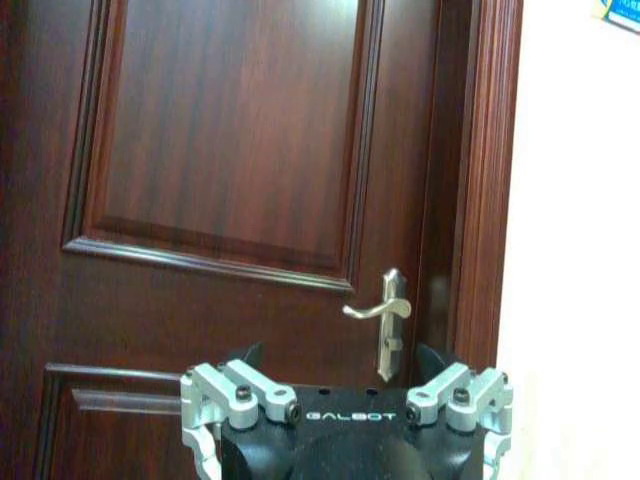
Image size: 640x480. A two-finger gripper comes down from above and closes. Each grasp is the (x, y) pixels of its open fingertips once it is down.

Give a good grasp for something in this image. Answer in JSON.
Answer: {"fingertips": [[370, 293], [370, 321]]}

